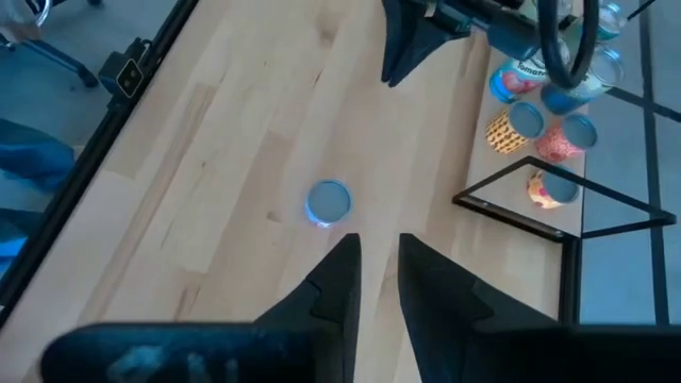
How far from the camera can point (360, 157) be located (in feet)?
1.811

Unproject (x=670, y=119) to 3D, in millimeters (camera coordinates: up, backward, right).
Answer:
(408, -2003, 1950)

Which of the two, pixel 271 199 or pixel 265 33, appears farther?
pixel 265 33

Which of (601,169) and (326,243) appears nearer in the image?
(326,243)

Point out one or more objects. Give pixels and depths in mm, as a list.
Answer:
- can (327, 202): 506 mm

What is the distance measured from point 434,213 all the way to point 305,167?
8.51 inches

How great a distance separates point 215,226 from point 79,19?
1470 mm

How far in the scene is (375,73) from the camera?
60.7 cm

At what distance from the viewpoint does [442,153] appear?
0.586 meters

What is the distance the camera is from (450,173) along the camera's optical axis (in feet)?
1.892

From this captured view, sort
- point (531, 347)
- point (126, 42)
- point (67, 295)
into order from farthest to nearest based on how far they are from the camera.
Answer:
point (126, 42) > point (67, 295) > point (531, 347)

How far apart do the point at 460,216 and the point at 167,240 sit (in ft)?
1.433

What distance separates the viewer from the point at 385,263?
0.509m

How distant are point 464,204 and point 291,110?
31.9 cm

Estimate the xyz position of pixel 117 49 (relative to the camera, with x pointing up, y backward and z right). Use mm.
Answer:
(563, -1371, -888)

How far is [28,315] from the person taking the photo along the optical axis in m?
0.405

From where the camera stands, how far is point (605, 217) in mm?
587

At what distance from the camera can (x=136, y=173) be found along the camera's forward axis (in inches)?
18.75
